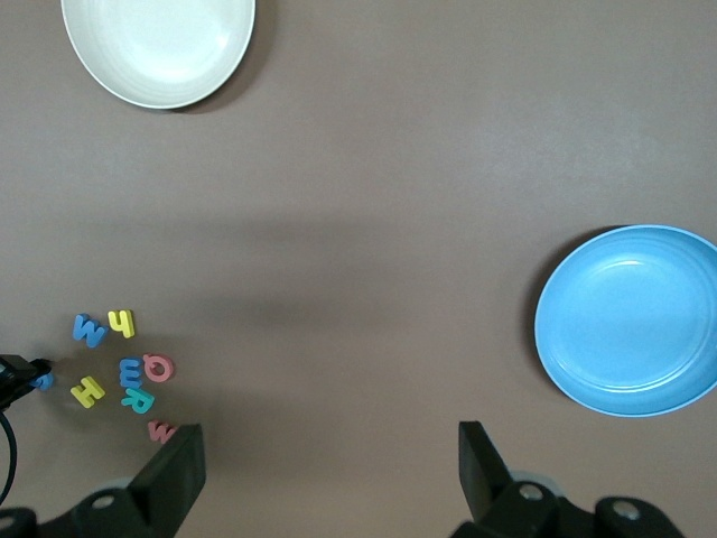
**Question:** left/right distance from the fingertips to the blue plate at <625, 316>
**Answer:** 285mm to the right.

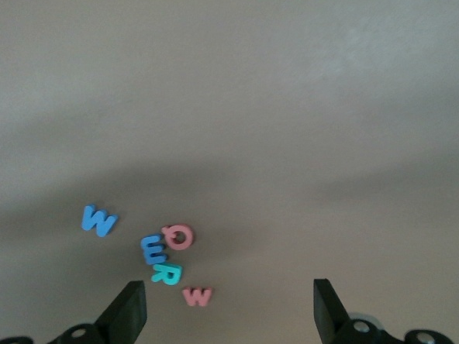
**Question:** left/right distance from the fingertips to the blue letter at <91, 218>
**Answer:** 177mm to the left.

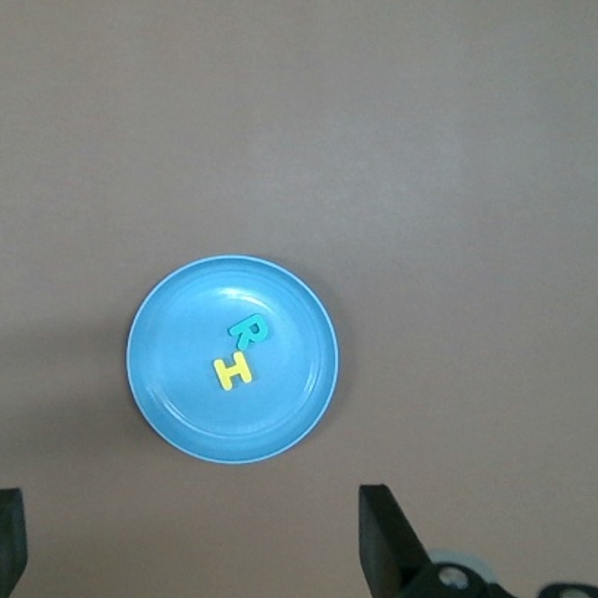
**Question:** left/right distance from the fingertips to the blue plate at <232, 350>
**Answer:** 16mm to the right.

